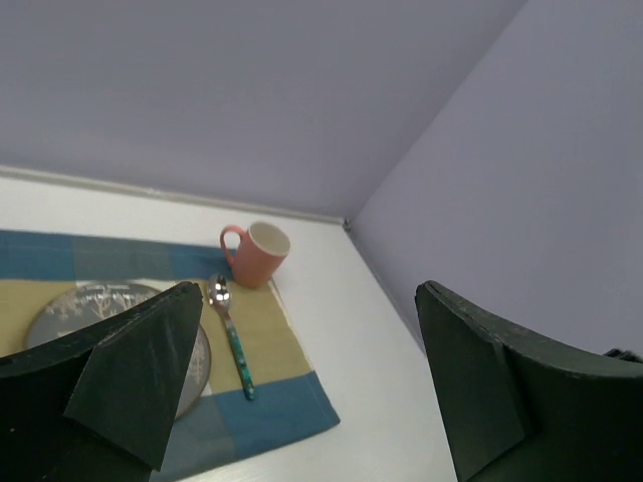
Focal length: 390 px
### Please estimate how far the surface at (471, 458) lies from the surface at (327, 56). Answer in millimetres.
approximately 724 mm

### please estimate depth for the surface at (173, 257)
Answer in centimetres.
approximately 65.2 cm

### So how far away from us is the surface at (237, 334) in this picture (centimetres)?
approximately 61.3 cm

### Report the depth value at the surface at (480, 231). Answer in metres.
approximately 0.848 m

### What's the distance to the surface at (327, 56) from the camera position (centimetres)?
approximately 70.4 cm

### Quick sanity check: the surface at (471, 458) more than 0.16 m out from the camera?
no

